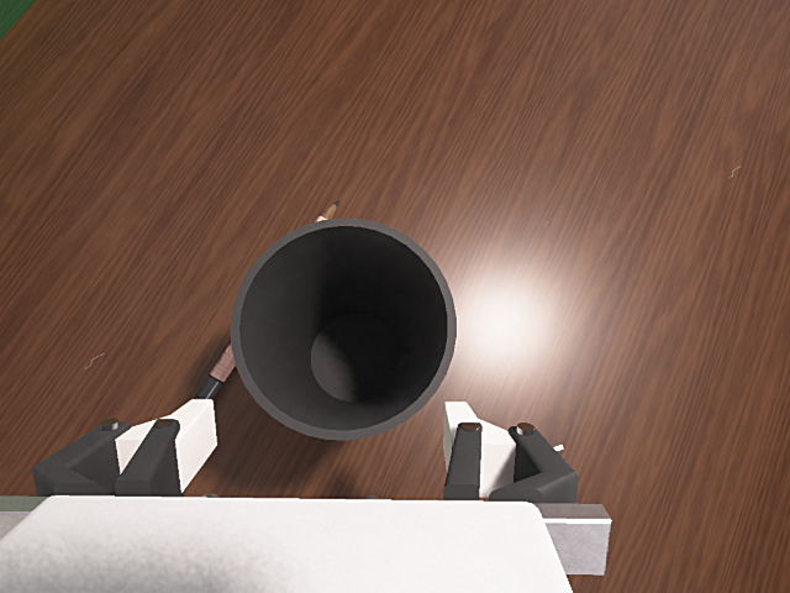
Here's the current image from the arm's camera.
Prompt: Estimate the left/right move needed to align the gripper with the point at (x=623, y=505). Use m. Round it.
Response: right by 0.14

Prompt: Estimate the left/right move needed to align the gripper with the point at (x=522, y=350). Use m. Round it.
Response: right by 0.09

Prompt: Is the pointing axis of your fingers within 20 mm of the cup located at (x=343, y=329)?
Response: Yes.

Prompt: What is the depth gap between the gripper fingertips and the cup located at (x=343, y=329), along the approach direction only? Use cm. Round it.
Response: 10

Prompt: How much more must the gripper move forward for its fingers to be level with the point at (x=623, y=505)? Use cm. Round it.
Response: 8

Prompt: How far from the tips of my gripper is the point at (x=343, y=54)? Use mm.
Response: 244

